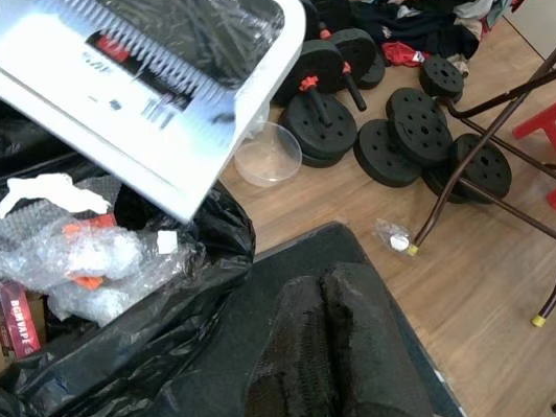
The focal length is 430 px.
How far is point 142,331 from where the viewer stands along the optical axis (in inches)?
22.10

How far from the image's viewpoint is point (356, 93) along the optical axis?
1.11m

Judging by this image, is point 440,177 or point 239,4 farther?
point 440,177

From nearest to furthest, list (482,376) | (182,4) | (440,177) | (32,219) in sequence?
(182,4) < (32,219) < (482,376) < (440,177)

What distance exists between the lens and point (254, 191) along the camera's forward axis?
99.0cm

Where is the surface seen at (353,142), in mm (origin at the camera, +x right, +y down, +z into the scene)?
(197, -170, 1087)

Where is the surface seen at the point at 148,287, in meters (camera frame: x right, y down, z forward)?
(-0.187, 0.116, 0.627)

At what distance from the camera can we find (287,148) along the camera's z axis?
3.409 feet

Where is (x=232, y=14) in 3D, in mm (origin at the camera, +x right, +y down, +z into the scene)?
(-44, -193, 426)

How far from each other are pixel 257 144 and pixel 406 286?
0.50m

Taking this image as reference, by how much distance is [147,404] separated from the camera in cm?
58.8

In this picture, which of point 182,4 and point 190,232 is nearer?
point 182,4

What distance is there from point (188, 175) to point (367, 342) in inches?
18.19

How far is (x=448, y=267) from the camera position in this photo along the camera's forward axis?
109.3 cm

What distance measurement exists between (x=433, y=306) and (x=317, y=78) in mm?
636

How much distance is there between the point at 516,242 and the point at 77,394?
46.72 inches

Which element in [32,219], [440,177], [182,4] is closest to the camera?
[182,4]

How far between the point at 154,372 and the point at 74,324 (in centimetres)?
14.3

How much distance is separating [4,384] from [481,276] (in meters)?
1.06

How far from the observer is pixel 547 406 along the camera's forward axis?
986 mm

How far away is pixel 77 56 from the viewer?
0.48 metres

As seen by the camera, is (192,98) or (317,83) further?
(317,83)

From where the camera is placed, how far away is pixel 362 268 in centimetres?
8.9
